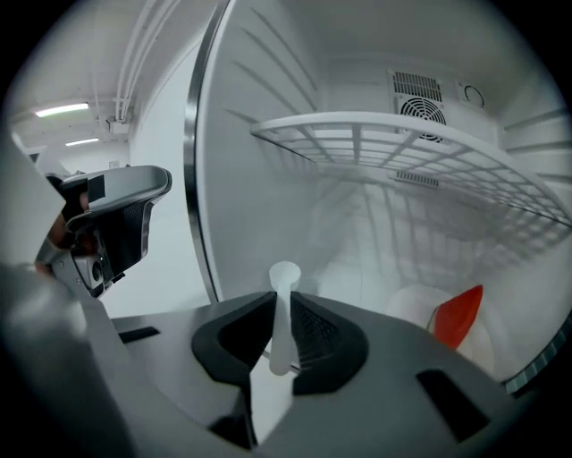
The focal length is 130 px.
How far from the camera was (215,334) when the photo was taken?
1.89 inches

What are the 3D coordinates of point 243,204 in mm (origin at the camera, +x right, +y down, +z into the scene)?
(-31, -18, 99)

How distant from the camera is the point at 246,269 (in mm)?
113

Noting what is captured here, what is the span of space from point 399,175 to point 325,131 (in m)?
0.173

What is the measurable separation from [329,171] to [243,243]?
19.3 centimetres

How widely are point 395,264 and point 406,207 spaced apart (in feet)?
0.339

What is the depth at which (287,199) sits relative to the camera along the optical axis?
6.00 inches

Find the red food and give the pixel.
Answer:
(458, 315)

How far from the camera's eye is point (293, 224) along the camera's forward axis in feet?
0.587

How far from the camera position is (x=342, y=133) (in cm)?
9.7

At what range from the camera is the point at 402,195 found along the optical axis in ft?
0.577

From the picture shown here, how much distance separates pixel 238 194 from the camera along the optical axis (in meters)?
0.092

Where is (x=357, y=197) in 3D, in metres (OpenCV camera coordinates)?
(0.122, -0.052, 0.211)

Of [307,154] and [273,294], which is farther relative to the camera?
[307,154]

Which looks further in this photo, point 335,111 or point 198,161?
point 335,111

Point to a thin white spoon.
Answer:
(283, 313)

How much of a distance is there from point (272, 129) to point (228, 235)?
81 millimetres

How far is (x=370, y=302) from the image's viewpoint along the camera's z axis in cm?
14.3
